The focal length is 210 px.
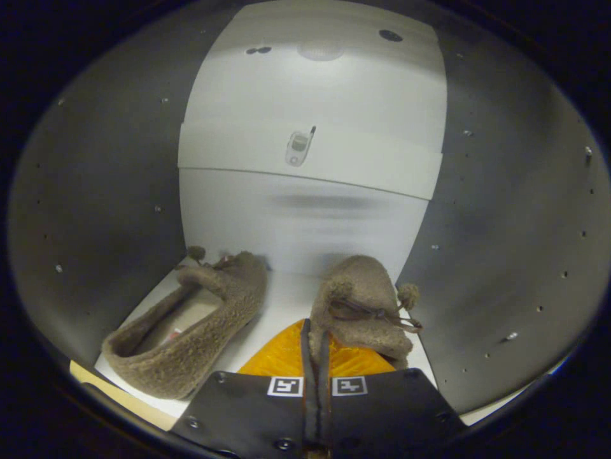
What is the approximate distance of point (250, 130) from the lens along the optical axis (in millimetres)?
225

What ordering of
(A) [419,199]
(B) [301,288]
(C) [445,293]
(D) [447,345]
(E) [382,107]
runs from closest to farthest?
(D) [447,345]
(C) [445,293]
(E) [382,107]
(A) [419,199]
(B) [301,288]

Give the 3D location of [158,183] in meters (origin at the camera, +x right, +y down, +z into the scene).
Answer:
(-0.194, -0.070, 0.218)

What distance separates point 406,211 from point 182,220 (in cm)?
32.7

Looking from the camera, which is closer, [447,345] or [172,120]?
[447,345]

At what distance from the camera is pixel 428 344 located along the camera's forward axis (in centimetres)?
16.4

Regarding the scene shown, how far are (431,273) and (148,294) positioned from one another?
0.36 m

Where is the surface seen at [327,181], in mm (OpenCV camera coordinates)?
(26, -66, 243)

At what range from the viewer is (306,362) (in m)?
0.08

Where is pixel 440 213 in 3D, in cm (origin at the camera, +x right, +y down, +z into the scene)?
(15.5, -2.2, 20.4)

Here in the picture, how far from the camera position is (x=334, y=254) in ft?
0.93

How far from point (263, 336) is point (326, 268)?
14.7 cm

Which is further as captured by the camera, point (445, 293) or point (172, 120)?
point (172, 120)

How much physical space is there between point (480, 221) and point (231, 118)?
0.999 ft

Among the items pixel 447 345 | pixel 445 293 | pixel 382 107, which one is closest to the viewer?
pixel 447 345

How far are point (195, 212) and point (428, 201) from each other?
32.4 cm

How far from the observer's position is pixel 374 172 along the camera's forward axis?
0.23 meters

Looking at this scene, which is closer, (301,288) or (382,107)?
(382,107)

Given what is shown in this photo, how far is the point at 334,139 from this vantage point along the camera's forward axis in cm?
22.1

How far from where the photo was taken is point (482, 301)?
0.11m

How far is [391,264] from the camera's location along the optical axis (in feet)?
0.91

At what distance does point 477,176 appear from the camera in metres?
0.14

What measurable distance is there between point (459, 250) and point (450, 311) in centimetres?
6.9
